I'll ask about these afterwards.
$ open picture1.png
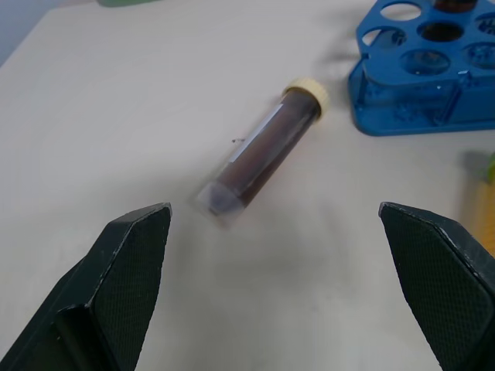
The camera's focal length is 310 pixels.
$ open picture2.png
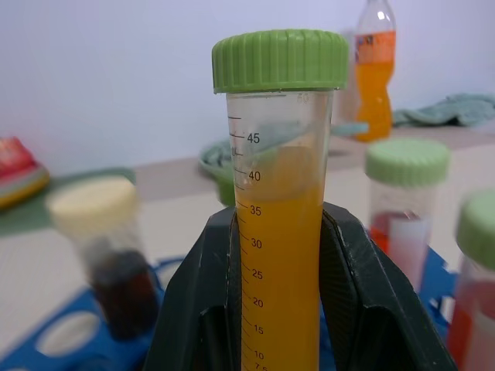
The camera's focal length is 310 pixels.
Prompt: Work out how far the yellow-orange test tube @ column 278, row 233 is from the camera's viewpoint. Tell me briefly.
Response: Depth: 8.0cm.

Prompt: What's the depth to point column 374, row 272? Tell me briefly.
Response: Depth: 6.3cm.

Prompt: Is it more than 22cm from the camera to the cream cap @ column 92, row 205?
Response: No

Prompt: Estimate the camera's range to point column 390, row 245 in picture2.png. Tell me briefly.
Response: The camera is 15.3cm from point column 390, row 245 in picture2.png.

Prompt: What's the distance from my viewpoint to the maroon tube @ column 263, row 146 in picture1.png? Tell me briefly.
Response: Looks like 19.2cm.

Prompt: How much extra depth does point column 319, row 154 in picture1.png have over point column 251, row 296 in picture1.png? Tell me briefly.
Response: Point column 319, row 154 in picture1.png is farther by 5.4cm.

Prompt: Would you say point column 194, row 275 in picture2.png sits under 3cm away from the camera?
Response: No

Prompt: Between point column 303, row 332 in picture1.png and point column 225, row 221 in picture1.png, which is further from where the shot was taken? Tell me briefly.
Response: That's point column 225, row 221 in picture1.png.

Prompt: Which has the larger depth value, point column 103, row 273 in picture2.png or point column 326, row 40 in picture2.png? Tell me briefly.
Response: The farther one is point column 103, row 273 in picture2.png.

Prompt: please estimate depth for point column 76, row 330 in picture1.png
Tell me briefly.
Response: The camera is 5.6cm from point column 76, row 330 in picture1.png.

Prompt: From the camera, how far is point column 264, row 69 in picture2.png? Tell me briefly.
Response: Roughly 6.6cm.

